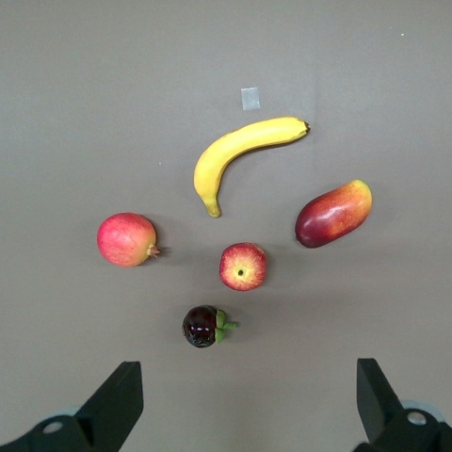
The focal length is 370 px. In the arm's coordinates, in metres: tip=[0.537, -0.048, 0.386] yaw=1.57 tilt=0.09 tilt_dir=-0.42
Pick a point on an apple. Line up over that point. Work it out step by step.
Apple: at (242, 266)
Where the gripper would land: (278, 225)
Offset right in the picture: about -0.047 m
Offset up in the picture: about -0.044 m
Picture right, in the arm's axes = (cos(yaw), sin(yaw)) = (cos(1.57), sin(1.57)) = (0.001, 1.000)
Picture up, in the arm's axes = (-sin(yaw), cos(yaw)) = (-1.000, 0.001)
Move = offset right * picture right + offset up * picture up = -0.047 * (0.001, 1.000) + (-0.044) * (-1.000, 0.001) = (0.044, -0.047) m
Goal = tip + move = (0.537, -0.048) + (0.044, -0.047) = (0.581, -0.095) m
Distance to move = sqrt(0.044^2 + (-0.047)^2) = 0.064 m
Lined up already (within 0.02 m)? 0.064 >= 0.02, so no
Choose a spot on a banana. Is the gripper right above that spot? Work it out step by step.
Banana: at (237, 152)
Where the gripper would land: (278, 225)
Offset right in the picture: about -0.052 m
Offset up in the picture: about 0.110 m
Picture right, in the arm's axes = (cos(yaw), sin(yaw)) = (cos(1.57), sin(1.57)) = (0.001, 1.000)
Picture up, in the arm's axes = (-sin(yaw), cos(yaw)) = (-1.000, 0.001)
Move = offset right * picture right + offset up * picture up = -0.052 * (0.001, 1.000) + 0.110 * (-1.000, 0.001) = (-0.110, -0.052) m
Goal = tip + move = (0.537, -0.048) + (-0.110, -0.052) = (0.427, -0.100) m
Distance to move = sqrt((-0.110)^2 + (-0.052)^2) = 0.122 m
Lined up (within 0.02 m)? 0.122 >= 0.02, so no
